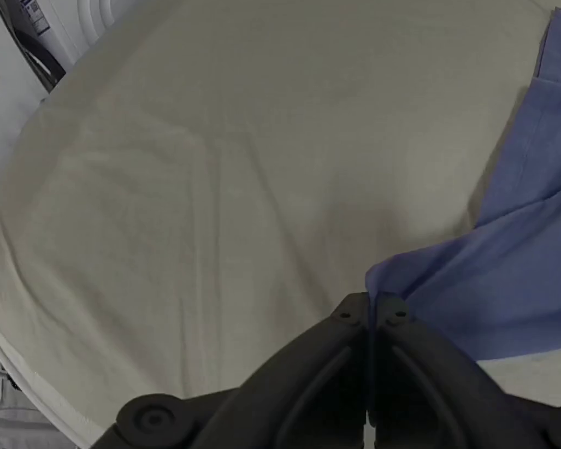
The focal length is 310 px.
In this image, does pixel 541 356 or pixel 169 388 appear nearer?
pixel 541 356

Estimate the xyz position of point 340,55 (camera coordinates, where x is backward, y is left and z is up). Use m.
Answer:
(-0.272, -0.052, 0.167)

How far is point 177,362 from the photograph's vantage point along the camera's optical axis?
0.186m

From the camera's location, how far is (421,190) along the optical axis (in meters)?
0.183

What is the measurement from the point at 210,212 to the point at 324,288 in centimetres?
10.1

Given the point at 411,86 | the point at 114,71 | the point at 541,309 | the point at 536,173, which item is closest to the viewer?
the point at 541,309

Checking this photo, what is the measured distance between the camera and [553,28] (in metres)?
0.203

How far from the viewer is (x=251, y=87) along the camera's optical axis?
0.284 meters

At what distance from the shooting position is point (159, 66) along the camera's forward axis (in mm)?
369

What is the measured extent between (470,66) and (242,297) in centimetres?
26.9

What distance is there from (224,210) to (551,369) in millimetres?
229

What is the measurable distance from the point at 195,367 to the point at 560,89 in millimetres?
351

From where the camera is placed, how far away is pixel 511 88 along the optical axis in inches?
7.58

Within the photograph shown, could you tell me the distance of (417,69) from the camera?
0.233 meters

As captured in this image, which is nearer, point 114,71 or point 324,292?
point 324,292

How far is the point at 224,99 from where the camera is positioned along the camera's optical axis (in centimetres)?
28.7

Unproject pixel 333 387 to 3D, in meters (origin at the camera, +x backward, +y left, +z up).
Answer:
(-0.075, -0.011, -0.043)

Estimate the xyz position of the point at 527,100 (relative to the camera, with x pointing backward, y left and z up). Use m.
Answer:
(-0.177, -0.195, 0.096)

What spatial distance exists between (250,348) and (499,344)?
0.132 meters

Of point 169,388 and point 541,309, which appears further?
point 169,388

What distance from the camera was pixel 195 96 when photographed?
12.03 inches

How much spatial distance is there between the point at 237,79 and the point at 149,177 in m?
0.132

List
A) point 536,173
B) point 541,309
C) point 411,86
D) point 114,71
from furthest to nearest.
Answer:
point 114,71 > point 411,86 > point 536,173 > point 541,309
